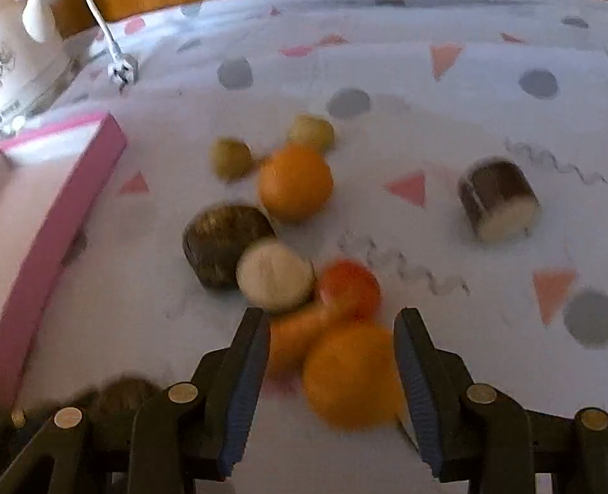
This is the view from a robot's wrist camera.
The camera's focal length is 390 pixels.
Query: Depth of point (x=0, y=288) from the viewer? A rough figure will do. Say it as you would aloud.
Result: two hundred twenty-four millimetres
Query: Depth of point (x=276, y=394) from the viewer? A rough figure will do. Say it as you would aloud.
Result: one hundred fifty-eight millimetres
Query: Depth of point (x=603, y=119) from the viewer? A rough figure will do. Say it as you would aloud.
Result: one hundred ninety-seven millimetres
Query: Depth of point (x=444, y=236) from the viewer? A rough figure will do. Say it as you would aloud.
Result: one hundred eighty-five millimetres
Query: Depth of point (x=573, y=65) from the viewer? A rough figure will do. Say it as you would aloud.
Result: two hundred six millimetres
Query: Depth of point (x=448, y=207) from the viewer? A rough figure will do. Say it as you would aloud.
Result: one hundred ninety-four millimetres
